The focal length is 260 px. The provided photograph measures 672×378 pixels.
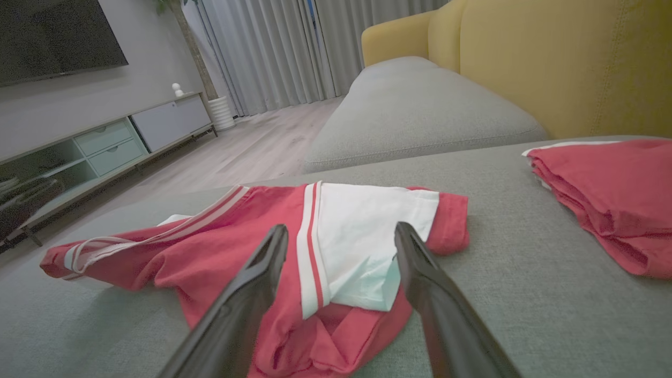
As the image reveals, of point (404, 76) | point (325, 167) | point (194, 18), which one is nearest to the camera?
point (325, 167)

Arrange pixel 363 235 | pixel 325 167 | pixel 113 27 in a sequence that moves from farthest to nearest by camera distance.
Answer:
pixel 113 27 → pixel 325 167 → pixel 363 235

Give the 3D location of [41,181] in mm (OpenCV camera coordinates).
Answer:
(-1920, -56, 1649)

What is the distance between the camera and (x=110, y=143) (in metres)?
1.910

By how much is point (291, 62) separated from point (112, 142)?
237.9cm

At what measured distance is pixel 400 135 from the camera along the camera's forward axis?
608 mm

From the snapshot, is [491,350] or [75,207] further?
[75,207]

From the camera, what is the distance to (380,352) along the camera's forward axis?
0.519 feet

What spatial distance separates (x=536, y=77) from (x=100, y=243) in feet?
2.764

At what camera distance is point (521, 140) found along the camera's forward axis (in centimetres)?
53.2

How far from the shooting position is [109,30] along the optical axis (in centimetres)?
225.7

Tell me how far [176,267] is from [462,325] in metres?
0.243

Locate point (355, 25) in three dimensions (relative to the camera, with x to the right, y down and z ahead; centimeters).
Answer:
(23.6, -196.8, 331.5)

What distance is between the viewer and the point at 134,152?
6.823ft

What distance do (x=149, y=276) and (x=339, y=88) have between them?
370.6 centimetres

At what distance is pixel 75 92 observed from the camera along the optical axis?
2.030 m

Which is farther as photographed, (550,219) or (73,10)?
(73,10)

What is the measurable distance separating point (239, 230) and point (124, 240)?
0.115 m

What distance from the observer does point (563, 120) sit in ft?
1.728

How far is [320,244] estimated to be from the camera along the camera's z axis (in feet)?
0.654

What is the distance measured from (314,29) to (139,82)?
2049 mm

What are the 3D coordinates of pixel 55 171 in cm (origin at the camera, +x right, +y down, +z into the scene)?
(-175.5, -11.7, 159.8)

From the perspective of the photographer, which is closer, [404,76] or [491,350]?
[491,350]
